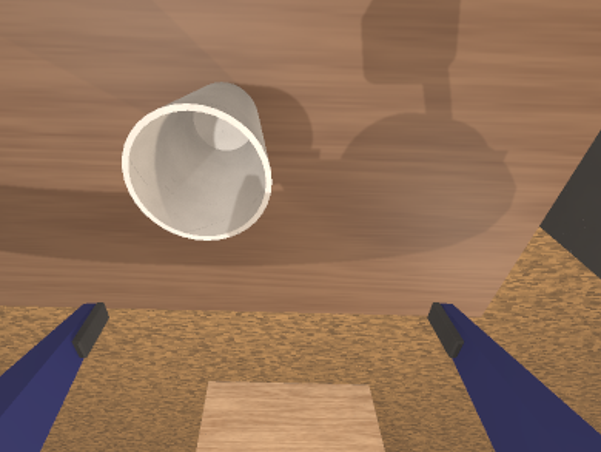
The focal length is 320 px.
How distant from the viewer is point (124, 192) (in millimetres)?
271

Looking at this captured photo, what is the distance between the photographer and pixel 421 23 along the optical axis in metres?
0.22

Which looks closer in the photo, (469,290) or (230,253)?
(230,253)

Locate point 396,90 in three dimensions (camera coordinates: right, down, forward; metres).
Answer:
(0.068, -0.098, 0.244)

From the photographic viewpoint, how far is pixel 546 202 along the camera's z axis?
0.31 metres

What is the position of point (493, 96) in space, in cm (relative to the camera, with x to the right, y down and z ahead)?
(13.9, -9.4, 25.2)

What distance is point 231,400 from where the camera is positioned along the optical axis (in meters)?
1.54

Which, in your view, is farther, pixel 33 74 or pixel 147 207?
pixel 33 74

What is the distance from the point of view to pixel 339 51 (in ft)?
0.74

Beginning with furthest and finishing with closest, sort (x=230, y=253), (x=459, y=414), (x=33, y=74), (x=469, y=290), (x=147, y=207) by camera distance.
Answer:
(x=459, y=414)
(x=469, y=290)
(x=230, y=253)
(x=33, y=74)
(x=147, y=207)

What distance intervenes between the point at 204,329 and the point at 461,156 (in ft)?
4.38

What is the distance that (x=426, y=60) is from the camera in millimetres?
235

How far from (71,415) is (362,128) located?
2424 millimetres

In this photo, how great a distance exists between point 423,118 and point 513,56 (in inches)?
2.55

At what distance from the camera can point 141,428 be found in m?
1.89

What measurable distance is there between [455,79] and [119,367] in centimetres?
182.9

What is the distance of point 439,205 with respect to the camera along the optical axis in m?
0.30
